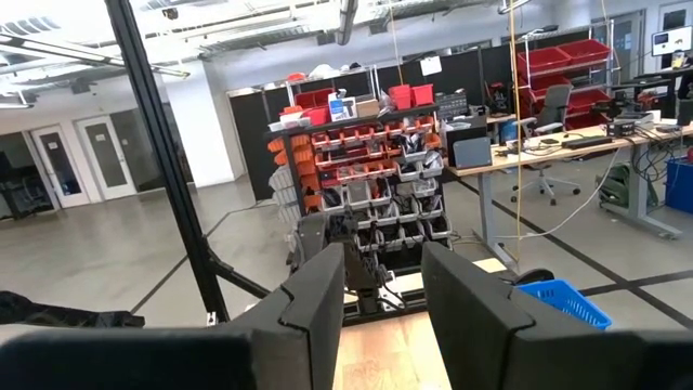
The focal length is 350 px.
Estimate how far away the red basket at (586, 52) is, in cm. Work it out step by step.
True span ≈ 51.3 cm
Edge pixels: (568, 55), (607, 47)
Span in the image = √((607 − 568)² + (55 − 47)²) = 40 px
Distance from the camera = focal length × true span ÷ span in the image = 350 × 51.3 ÷ 40 = 448.9 cm
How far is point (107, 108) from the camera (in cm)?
526.6
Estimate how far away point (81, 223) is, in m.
5.329
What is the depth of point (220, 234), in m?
4.288
